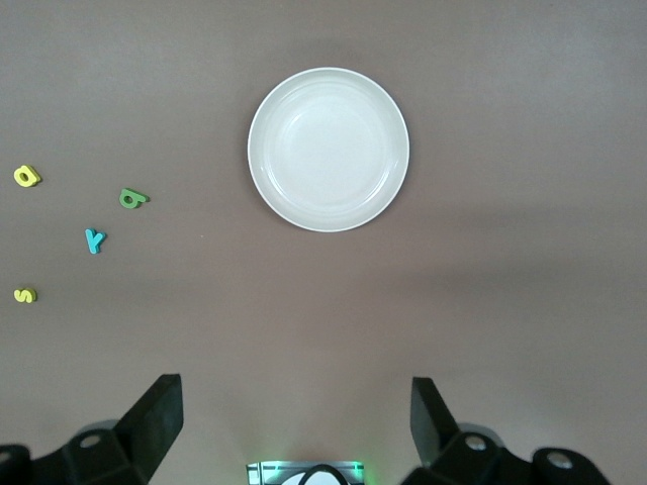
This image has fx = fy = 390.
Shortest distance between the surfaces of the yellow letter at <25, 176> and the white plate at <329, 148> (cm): 28.0
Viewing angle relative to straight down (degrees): 17
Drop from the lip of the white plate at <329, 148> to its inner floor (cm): 1.8
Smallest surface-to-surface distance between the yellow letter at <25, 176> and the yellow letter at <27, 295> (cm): 14.9
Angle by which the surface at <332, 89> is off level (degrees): 20
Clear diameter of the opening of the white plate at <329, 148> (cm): 18.7
